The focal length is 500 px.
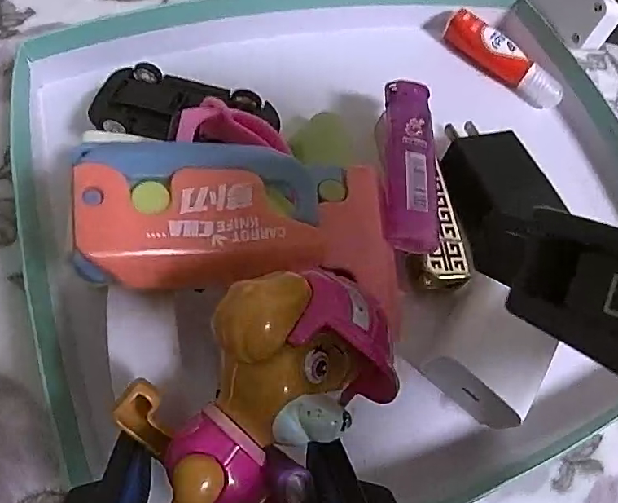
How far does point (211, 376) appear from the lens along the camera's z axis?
0.115 metres

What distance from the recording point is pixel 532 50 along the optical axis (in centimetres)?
27.5

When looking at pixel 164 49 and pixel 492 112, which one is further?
pixel 492 112

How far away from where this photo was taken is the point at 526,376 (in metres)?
0.159

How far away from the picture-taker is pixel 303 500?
0.091 m

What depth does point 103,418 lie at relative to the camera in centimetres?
15.2

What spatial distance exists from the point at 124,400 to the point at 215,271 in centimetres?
4.0

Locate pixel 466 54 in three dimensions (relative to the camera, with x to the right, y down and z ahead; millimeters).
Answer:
(93, -113, 262)

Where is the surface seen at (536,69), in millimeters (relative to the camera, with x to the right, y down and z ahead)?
(130, -103, 248)

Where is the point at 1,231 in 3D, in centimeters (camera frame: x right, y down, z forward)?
(-12.3, -1.1, 17.5)

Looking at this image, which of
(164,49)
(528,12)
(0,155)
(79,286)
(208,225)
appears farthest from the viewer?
(528,12)

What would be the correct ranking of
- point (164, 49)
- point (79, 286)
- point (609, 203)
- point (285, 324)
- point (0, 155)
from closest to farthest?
point (285, 324) < point (79, 286) < point (0, 155) < point (164, 49) < point (609, 203)

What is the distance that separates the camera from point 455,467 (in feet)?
0.553

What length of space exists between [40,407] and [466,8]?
0.303 m

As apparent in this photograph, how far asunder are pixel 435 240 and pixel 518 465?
0.087 metres

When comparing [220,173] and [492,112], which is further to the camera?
[492,112]

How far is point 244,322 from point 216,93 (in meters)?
0.123

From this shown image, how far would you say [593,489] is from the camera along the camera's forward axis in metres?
0.175

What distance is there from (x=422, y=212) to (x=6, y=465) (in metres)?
0.174

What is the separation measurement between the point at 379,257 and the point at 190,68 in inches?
5.08

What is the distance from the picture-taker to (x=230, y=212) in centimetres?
12.7

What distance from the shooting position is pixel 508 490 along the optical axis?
0.556 feet

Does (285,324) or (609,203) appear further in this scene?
(609,203)
